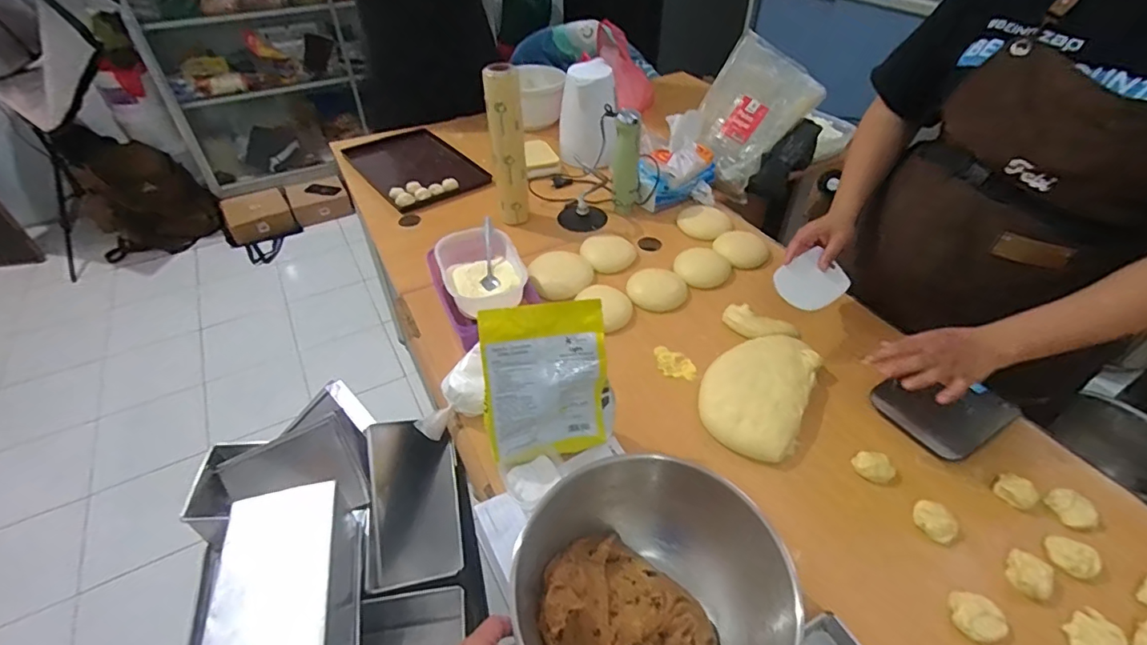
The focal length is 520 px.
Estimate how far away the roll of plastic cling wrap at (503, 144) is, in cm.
104.2
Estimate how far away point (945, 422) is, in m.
0.744
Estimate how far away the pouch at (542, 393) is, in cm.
67.0
